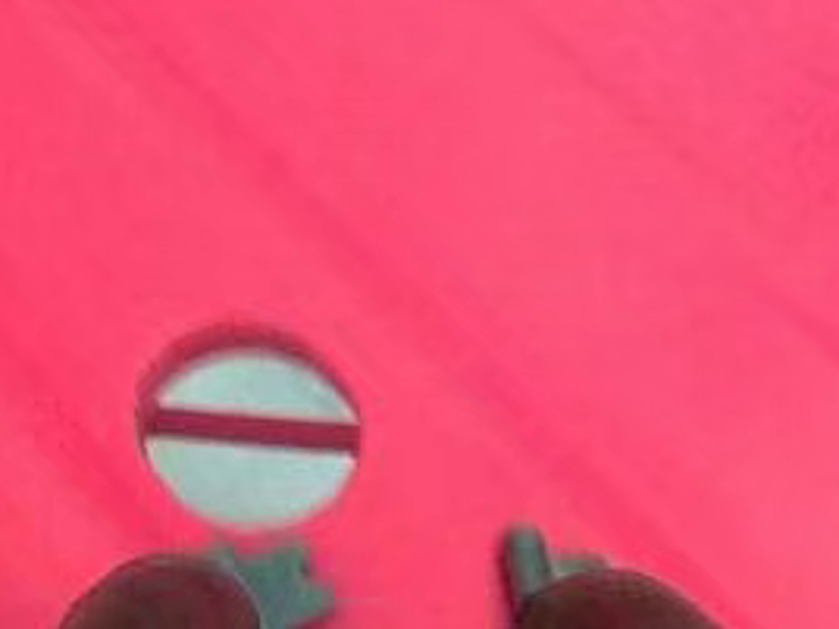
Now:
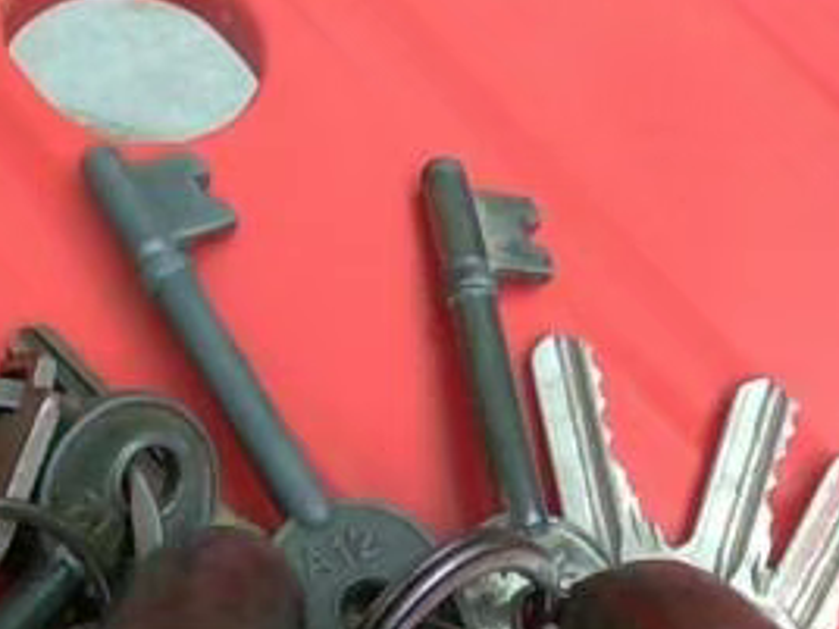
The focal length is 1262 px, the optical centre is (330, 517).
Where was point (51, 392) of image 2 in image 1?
out of view
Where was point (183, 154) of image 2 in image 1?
[287, 543]
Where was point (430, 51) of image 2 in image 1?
[512, 413]
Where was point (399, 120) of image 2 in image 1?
[483, 487]
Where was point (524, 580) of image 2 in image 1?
out of view
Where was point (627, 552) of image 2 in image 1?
out of view
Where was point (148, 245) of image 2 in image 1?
out of view
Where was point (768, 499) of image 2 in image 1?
out of view
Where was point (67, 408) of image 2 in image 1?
out of view
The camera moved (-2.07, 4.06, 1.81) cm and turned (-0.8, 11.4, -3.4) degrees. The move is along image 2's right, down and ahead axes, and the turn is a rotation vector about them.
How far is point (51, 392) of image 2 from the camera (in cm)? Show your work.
Match in image 1: out of view, so can't triangulate
Depth by eye ≈ 12.2 cm
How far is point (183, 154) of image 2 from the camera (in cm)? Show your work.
Match in image 1: (287, 543)
Lens distortion: small
With the camera's turn undone = (287, 543) rotated by (0.8, -11.4, 3.4) degrees = (30, 516)
Parallax in y = 516 - 154 = 362 px
Pixels from centre = 516 - 517 = -1 px
Depth = (focal length × move down - pixels from centre × move ahead) / parallax = (1262 × 4.06 - (-1) × 1.81) / 362 = (5123.72 - (-1.81)) / 362 = 5125.53 / 362 = 14.2 cm
